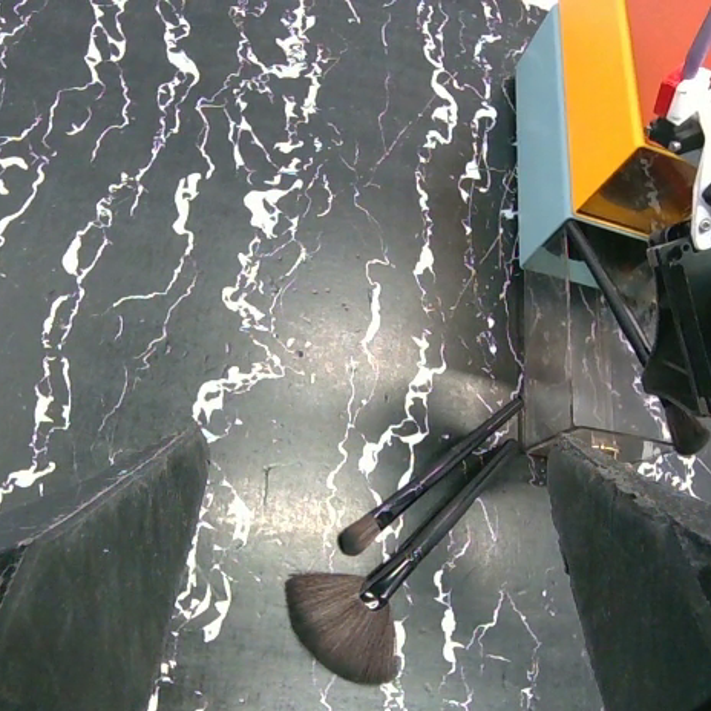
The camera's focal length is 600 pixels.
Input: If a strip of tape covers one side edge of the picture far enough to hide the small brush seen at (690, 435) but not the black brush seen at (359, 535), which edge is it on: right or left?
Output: Right
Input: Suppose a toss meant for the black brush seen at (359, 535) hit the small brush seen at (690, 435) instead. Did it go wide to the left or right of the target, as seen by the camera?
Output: Right
